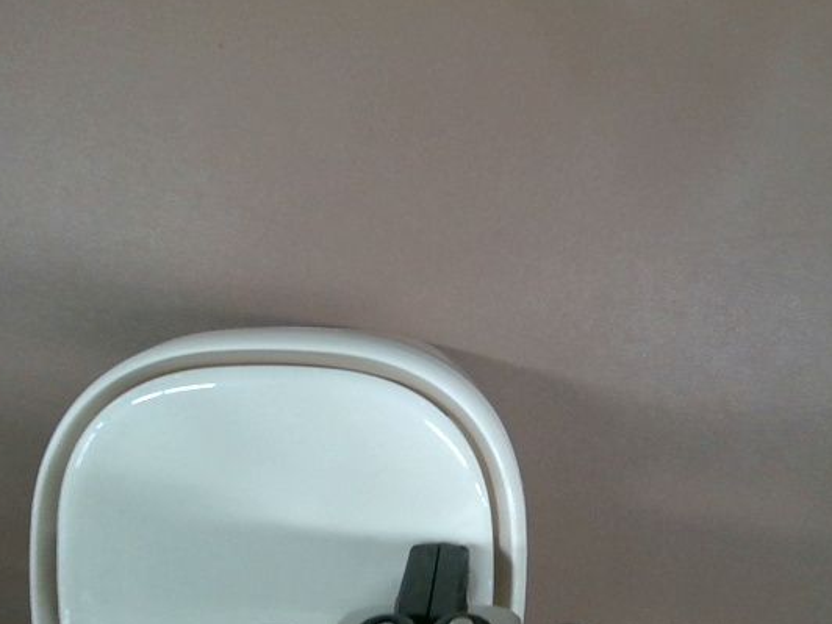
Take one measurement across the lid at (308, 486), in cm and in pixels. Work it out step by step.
Real size ≈ 13.2 cm
Edges: (31, 555), (506, 438)
Size in the image = sqrt((506 - 31)^2 + (555 - 438)^2) = 489 px
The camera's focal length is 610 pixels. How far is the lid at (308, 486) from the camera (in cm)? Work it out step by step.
Distance = focal length * real size / size in the image = 610 * 13.2 / 489 = 16.5 cm
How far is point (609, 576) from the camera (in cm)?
29.5
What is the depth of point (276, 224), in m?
0.28
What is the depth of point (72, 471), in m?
0.16
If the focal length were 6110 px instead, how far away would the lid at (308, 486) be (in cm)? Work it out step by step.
Distance = focal length * real size / size in the image = 6110 * 13.2 / 489 = 164.9 cm
